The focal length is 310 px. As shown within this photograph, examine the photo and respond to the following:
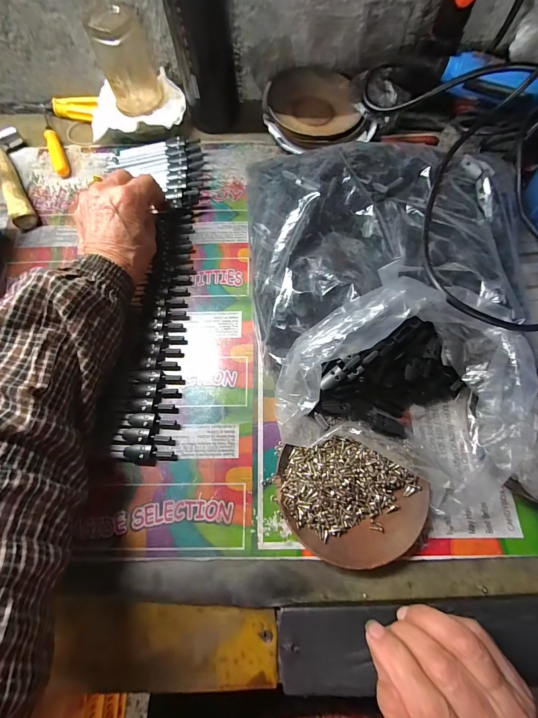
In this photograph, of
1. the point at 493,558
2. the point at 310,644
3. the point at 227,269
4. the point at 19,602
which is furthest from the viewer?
the point at 227,269

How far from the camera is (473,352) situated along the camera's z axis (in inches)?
10.26

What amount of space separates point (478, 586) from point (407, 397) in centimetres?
14.8

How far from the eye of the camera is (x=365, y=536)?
0.774 ft

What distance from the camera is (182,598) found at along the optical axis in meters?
0.228

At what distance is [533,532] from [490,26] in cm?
54.3

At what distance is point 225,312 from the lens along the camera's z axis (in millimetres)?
318

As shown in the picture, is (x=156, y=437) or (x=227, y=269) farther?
(x=227, y=269)

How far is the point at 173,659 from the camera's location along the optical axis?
0.220 m

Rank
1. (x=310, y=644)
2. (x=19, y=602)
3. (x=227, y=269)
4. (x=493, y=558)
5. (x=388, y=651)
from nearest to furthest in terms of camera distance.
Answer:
1. (x=19, y=602)
2. (x=388, y=651)
3. (x=310, y=644)
4. (x=493, y=558)
5. (x=227, y=269)

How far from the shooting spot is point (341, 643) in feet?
0.701

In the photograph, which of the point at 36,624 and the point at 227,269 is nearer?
the point at 36,624

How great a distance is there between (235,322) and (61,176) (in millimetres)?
297

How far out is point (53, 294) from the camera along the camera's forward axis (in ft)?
0.733

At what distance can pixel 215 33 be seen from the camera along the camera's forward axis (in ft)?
1.077

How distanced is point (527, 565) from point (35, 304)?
1.363ft

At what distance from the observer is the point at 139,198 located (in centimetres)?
28.0

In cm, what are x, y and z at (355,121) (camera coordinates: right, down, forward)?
(10.4, -28.7, 37.9)

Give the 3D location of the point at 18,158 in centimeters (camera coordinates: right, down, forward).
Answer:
(-32.1, -25.6, 40.0)

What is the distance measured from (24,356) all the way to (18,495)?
0.092m

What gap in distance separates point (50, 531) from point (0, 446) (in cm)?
5.8

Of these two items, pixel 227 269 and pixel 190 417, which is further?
pixel 227 269

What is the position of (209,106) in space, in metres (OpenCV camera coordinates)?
(-0.073, -0.308, 0.382)
